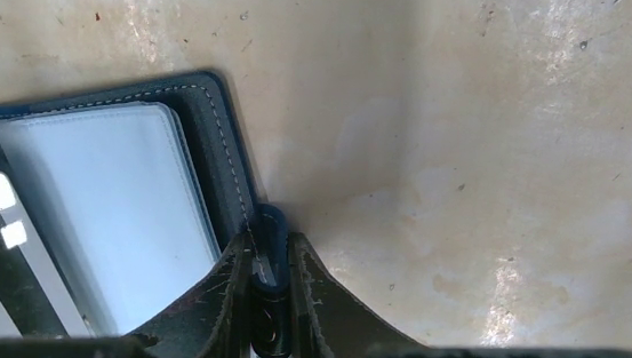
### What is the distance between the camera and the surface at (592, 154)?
Approximately 12.1 centimeters.

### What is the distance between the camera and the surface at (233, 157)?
Approximately 13.5 centimeters.

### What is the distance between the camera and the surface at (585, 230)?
Approximately 13.1 centimeters.

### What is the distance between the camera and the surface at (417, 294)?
Approximately 15.2 centimeters.

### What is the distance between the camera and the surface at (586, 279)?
Approximately 13.8 centimeters.

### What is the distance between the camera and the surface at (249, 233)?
Approximately 14.0 centimeters.

